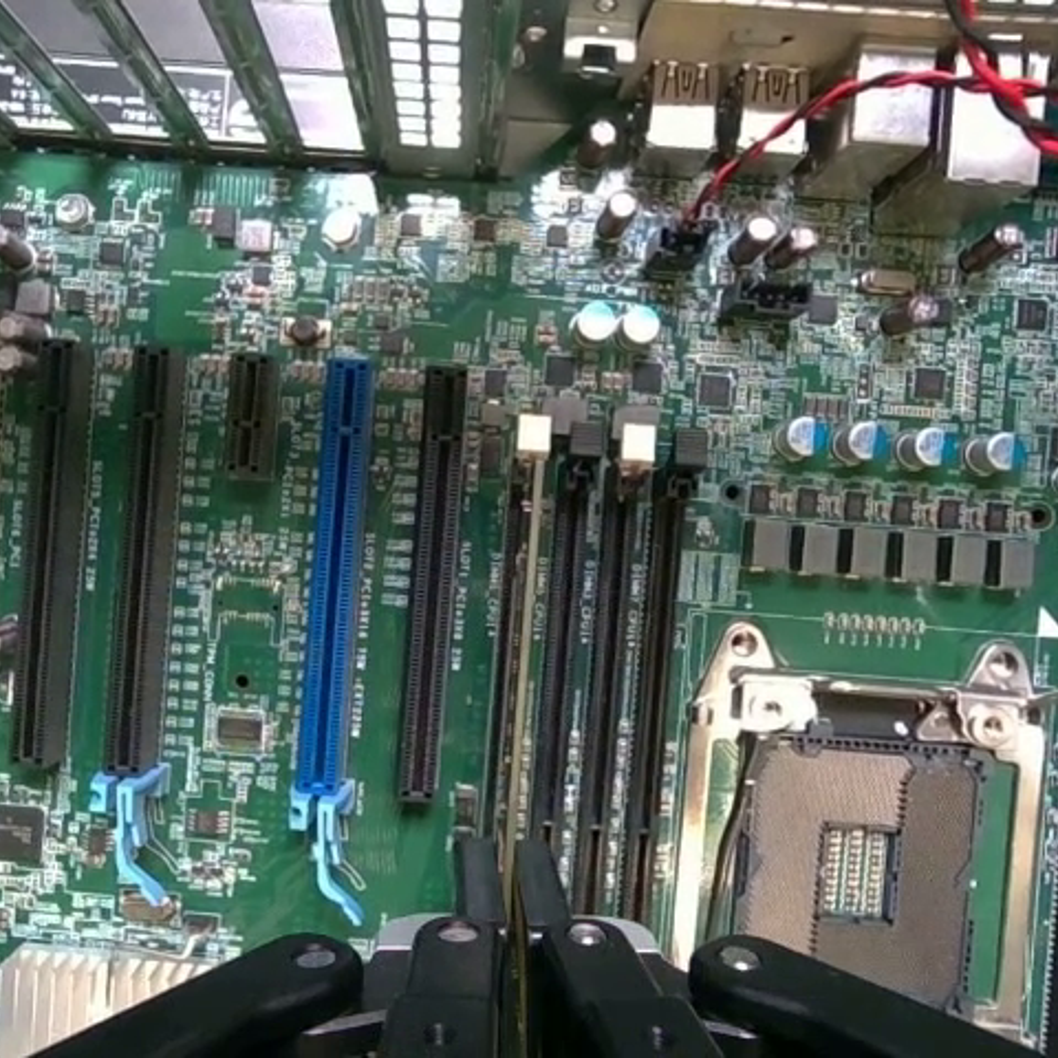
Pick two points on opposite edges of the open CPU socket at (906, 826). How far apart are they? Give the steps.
Actual span ~ 7.7 cm
Edge pixels: (683, 811), (1037, 836)
Apparent span = sqrt((1037 - 683)**2 + (836 - 811)**2) = 355 px
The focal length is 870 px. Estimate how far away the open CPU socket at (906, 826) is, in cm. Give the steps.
Distance = focal length * actual span / apparent span = 870 * 7.7 / 355 = 18.9 cm
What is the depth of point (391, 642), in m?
0.19
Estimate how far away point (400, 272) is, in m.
0.19
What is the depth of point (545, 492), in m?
0.19
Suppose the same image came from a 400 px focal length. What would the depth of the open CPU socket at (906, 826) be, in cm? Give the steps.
Distance = focal length * actual span / apparent span = 400 * 7.7 / 355 = 8.7 cm
